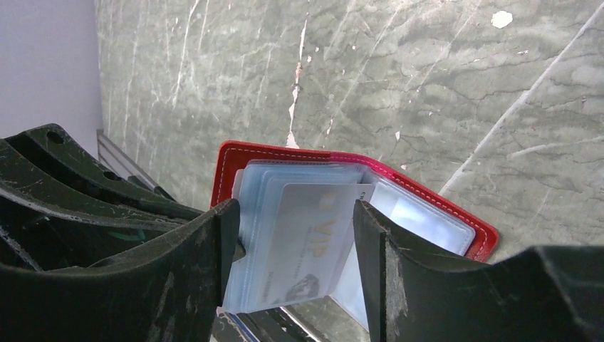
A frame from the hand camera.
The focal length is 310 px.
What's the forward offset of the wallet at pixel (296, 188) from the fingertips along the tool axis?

1.0 cm

